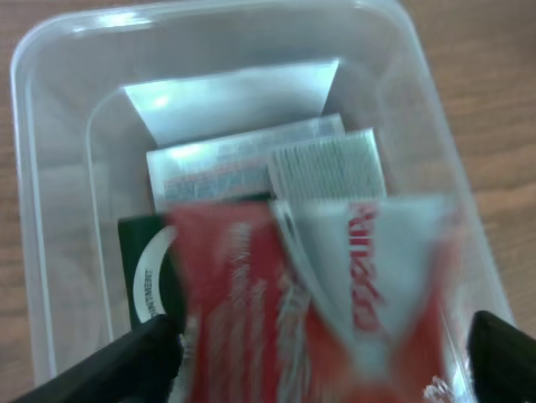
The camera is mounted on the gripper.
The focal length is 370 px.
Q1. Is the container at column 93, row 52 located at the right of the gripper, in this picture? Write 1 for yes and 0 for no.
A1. 0

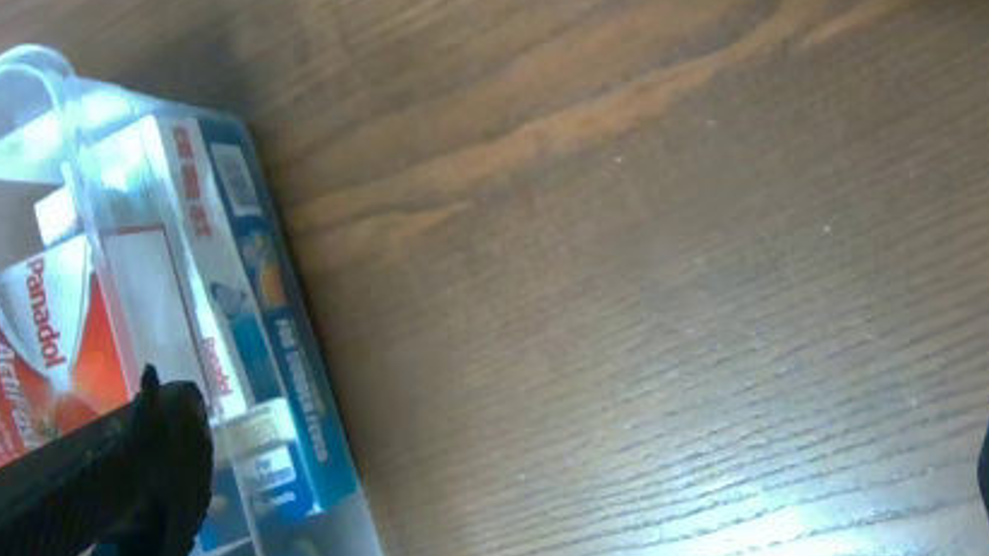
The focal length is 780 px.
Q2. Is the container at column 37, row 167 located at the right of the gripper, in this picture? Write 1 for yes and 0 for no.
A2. 0

